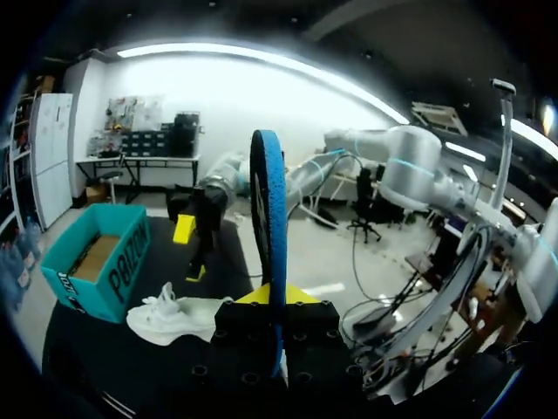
Depth comparison between the spot at (156, 139) and the spot at (371, 244): which is farther? Use a full sentence. Answer: In terms of distance to the camera, between the spot at (156, 139) and the spot at (371, 244) the larger belongs to the spot at (371, 244).
Are the camera and the spot at (343, 224) separated by more than 5ft? Answer yes or no. Answer: yes
Please compare the spot at (307, 165) and the spot at (242, 182) and say which is nearer to the camera. Use a full sentence. Answer: Of the spot at (307, 165) and the spot at (242, 182), the camera is closer to the spot at (242, 182).
how much further back is the spot at (350, 191) compared to the spot at (201, 125)
Use a full sentence. Answer: The depth of the spot at (350, 191) minus the depth of the spot at (201, 125) comes out to 5.0ft.
How far does the spot at (307, 165) sit from the spot at (201, 125)? Use a full sentence. Answer: The spot at (201, 125) and the spot at (307, 165) are 8.6ft apart.
